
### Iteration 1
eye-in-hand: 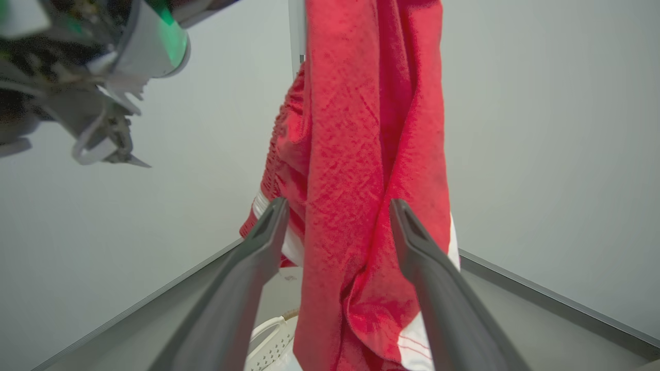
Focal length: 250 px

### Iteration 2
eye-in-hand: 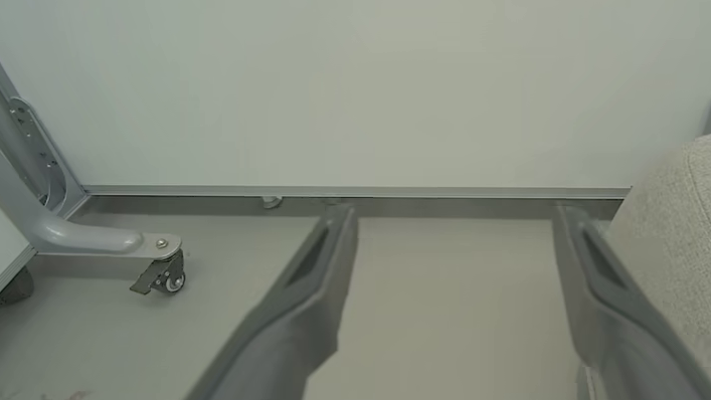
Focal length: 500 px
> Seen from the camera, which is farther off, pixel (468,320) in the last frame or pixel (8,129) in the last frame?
Pixel (8,129) in the last frame.
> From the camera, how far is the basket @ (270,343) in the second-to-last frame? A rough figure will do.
Its depth is about 431 mm.
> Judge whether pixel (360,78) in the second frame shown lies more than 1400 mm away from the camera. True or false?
False
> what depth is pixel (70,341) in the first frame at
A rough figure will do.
446 mm, roughly.
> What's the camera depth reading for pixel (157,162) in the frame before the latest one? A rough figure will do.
About 455 mm from the camera.
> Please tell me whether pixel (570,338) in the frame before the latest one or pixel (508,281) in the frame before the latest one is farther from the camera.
Looks like pixel (508,281) in the frame before the latest one.
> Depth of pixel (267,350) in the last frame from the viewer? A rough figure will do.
78 mm, roughly.
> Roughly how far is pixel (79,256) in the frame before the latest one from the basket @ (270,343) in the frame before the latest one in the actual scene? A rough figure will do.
Roughly 358 mm in a straight line.
